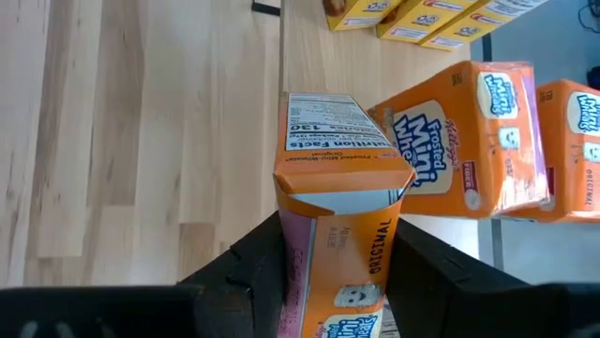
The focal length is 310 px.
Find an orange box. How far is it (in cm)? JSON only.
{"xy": [567, 99], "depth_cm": 15.7}
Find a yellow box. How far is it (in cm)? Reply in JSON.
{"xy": [351, 14], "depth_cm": 22.9}
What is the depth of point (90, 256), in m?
0.300
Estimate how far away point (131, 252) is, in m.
0.313
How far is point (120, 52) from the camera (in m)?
0.326
